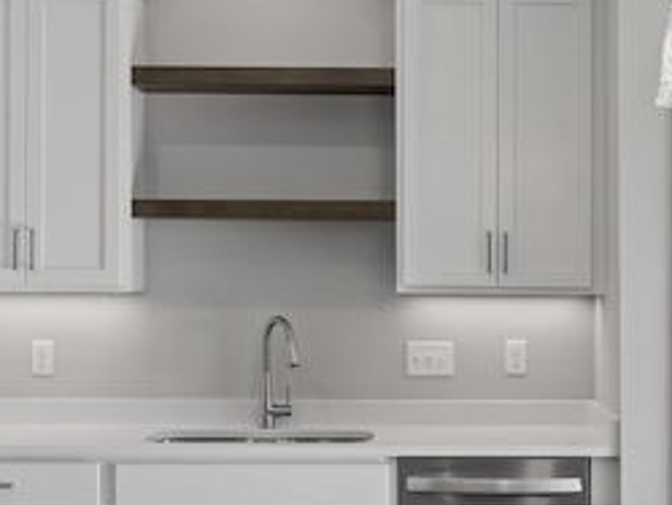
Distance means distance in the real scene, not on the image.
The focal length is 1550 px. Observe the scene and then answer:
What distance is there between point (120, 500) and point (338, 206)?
43.2 inches

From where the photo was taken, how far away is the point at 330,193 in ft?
16.7

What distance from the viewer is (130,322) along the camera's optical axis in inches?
201

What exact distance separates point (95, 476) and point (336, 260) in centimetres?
110

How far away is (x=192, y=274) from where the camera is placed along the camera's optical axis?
510cm

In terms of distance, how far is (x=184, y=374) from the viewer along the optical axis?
5102mm

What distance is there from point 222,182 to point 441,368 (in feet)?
3.08

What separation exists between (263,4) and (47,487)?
1710 millimetres

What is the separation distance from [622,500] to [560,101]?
47.9 inches

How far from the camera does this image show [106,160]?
476cm

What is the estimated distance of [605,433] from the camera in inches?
179

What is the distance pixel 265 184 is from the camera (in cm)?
510

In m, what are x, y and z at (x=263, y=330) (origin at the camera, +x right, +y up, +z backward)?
(-0.24, -0.26, -5.09)

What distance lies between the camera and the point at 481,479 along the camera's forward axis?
446 cm

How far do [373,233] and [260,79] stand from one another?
2.14 ft

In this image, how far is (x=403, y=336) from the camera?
5068 mm

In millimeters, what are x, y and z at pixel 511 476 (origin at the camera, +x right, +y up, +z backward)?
(506, -646, -4461)

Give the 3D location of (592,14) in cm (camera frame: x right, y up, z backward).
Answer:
(78, 72, -469)
